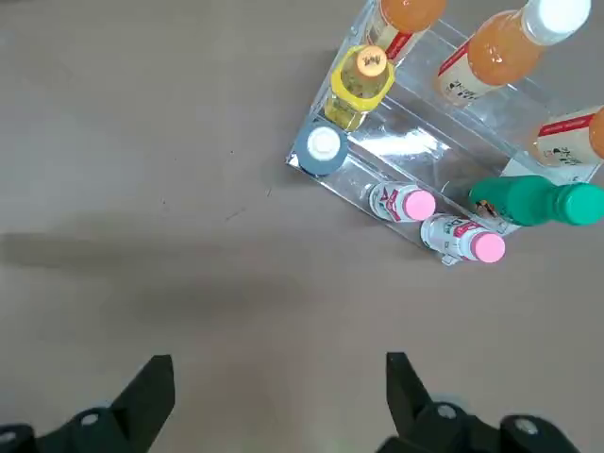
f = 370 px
Tap the small yellow bottle at pixel (363, 75) on its left side, camera view. Does the small yellow bottle at pixel (363, 75) end up farther or closer, relative to the green bottle at pixel (527, 200)?
closer
If the next step is grabbing the small yellow bottle at pixel (363, 75), which way, left or right in the camera image, should the gripper head?
right
To put the green bottle at pixel (527, 200) dead centre, is aiming the camera a bit more to the right the correct fix?
yes
In top-left-origin pixel coordinates, is the y of the green bottle at pixel (527, 200) minus the y of the small yellow bottle at pixel (363, 75) negative or positive?
positive
